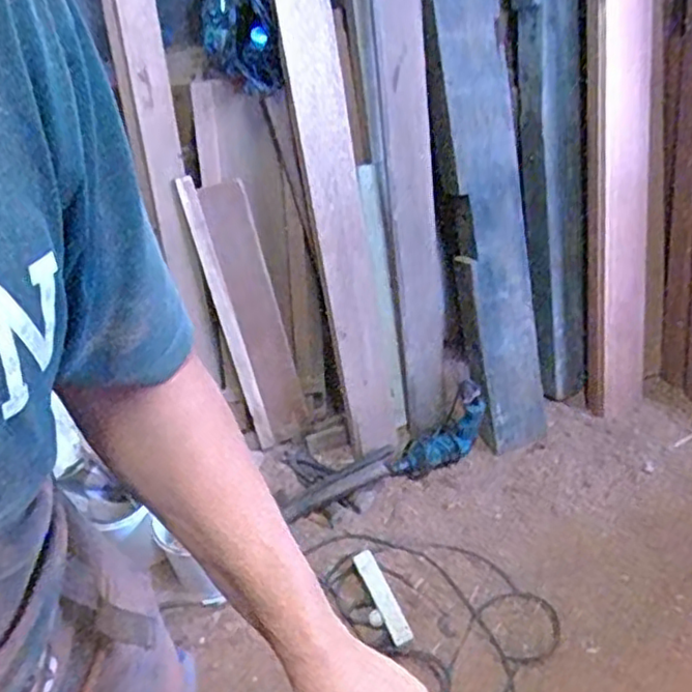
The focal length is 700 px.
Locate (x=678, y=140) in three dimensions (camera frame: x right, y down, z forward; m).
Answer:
(0.781, -0.484, 1.637)

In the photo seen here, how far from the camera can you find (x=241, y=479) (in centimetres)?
45.0

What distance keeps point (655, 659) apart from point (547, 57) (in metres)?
1.26

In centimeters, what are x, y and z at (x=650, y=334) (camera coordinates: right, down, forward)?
(78.8, -3.1, 180.3)

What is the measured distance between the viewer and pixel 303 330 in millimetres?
1658

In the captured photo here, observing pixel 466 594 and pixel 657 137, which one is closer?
pixel 466 594

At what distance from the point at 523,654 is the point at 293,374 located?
2.555 feet

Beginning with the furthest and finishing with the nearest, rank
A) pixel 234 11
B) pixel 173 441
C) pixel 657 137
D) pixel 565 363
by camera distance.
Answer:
pixel 565 363
pixel 657 137
pixel 234 11
pixel 173 441

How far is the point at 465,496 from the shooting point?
1651 mm

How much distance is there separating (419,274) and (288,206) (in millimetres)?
339

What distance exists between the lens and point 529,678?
1312 mm

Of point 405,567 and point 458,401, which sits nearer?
point 405,567

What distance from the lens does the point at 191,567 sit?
1.42 metres

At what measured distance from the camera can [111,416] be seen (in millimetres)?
439

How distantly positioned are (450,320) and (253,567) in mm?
1273

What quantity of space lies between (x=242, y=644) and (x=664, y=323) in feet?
4.25

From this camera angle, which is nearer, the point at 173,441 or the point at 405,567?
the point at 173,441

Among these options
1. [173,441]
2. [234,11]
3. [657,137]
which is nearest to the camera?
[173,441]

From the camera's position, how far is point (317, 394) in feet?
5.55

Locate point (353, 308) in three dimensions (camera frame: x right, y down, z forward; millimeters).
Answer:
(17, -82, 1507)

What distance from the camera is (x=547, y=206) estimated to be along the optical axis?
1.69 meters

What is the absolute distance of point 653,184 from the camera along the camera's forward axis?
1.68 m

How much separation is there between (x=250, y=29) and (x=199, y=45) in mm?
136
